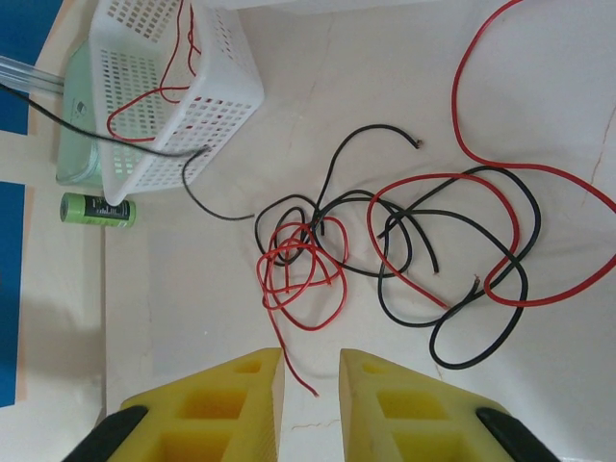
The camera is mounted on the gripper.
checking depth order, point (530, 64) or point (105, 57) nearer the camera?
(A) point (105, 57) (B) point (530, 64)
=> B
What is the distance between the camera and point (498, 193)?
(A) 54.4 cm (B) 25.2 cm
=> B
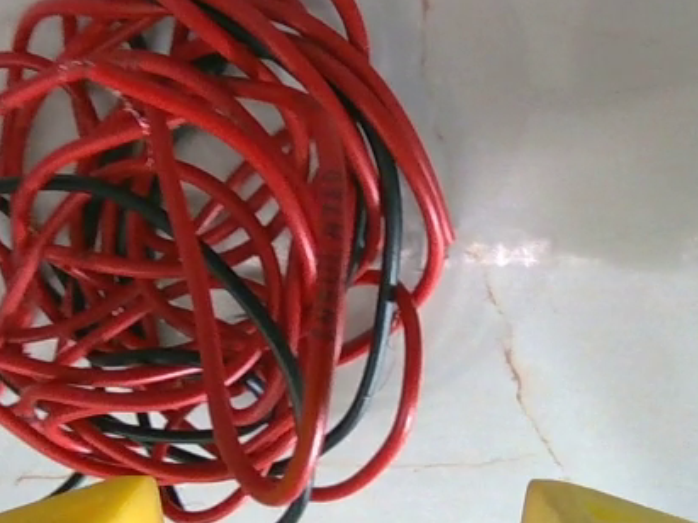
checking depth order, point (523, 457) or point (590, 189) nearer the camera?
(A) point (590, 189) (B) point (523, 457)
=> A
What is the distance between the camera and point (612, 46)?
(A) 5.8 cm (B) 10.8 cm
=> B
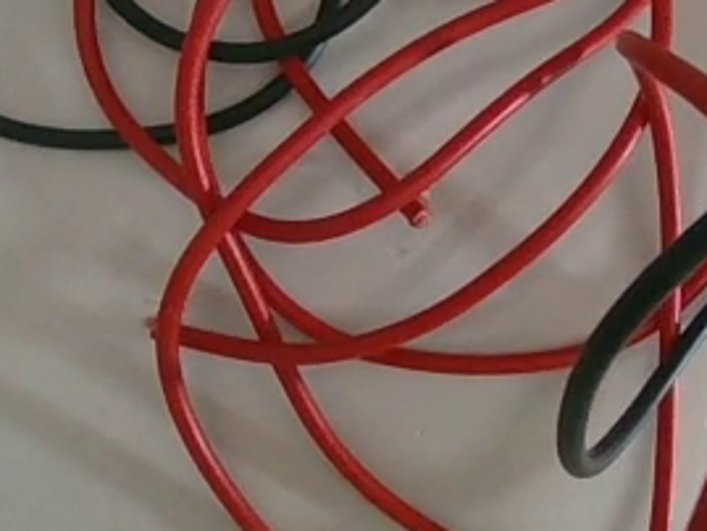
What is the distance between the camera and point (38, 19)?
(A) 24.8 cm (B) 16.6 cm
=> B
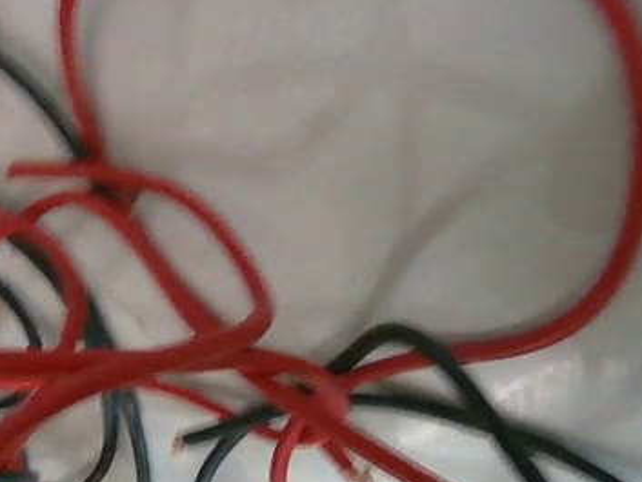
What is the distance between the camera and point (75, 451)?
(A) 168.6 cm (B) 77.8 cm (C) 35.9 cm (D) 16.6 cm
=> D
